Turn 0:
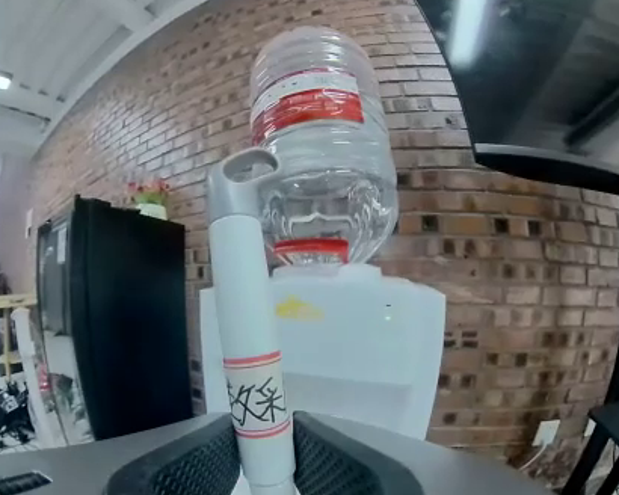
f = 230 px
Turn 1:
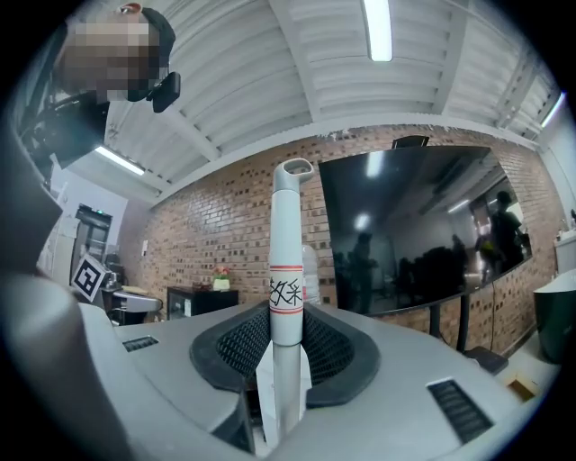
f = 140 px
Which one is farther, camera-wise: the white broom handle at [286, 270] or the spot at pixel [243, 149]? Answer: spot at pixel [243, 149]
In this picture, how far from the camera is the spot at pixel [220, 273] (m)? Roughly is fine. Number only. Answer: 1.02
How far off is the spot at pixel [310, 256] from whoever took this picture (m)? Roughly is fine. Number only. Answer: 0.63
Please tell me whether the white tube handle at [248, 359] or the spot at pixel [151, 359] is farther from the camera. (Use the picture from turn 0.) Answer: spot at pixel [151, 359]
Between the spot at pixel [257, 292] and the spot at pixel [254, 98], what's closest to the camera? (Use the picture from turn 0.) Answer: spot at pixel [257, 292]
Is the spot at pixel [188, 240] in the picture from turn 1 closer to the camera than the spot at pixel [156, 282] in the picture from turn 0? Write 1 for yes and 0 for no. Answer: 0
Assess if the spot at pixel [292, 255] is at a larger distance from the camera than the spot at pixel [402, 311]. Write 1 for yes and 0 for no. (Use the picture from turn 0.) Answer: 1
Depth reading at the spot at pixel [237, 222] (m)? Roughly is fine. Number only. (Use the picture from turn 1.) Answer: 1.25
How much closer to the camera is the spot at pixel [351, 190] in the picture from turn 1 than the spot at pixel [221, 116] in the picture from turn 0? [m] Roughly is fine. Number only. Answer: 0.25
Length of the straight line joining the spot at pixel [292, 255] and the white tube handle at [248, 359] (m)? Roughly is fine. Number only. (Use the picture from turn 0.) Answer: 0.25
